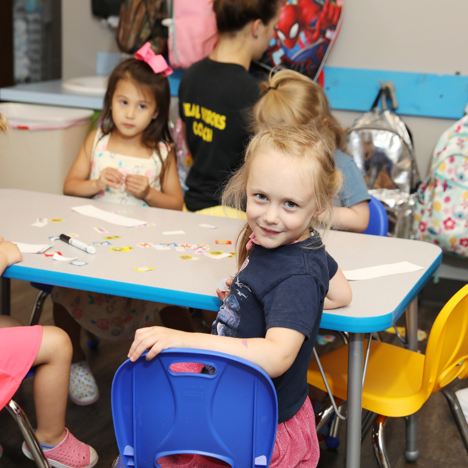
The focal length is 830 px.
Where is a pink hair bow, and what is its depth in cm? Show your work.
Pixel: (153, 60)
Endpoints: (139, 48), (171, 74)
Span in the image = √((171 - 139)² + (74 - 48)²) = 41 px
True span ≈ 11.1 cm
Depth = focal length × true span / span in the image = 830 × 11.1 / 41 = 224.7 cm
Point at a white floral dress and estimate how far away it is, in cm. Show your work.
Pixel: (104, 304)
Endpoints: (106, 338), (108, 134)
Span in the image = √((108 - 106)² + (338 - 134)²) = 204 px
True span ≈ 50.1 cm
Depth = focal length × true span / span in the image = 830 × 50.1 / 204 = 203.8 cm
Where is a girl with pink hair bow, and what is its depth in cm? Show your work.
Pixel: (122, 179)
Endpoints: (91, 401), (147, 42)
Span in the image = √((147 - 91)² + (401 - 42)²) = 363 px
True span ≈ 96.9 cm
Depth = focal length × true span / span in the image = 830 × 96.9 / 363 = 221.6 cm
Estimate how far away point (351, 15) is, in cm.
269.4
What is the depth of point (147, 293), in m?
1.551
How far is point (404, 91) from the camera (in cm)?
268.7
